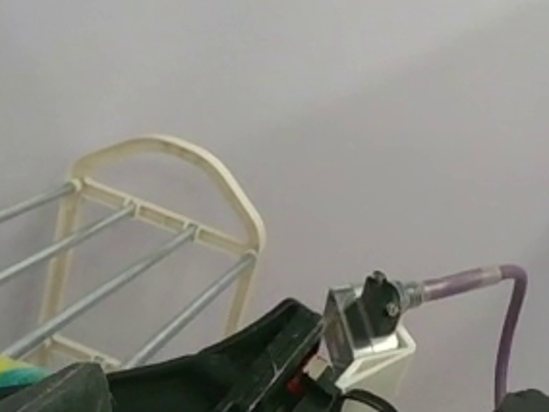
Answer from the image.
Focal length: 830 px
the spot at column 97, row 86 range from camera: 78 centimeters
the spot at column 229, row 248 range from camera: 73 centimeters
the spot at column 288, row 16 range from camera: 80 centimeters
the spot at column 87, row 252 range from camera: 81 centimeters
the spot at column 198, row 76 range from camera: 80 centimeters
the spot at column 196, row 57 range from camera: 79 centimeters
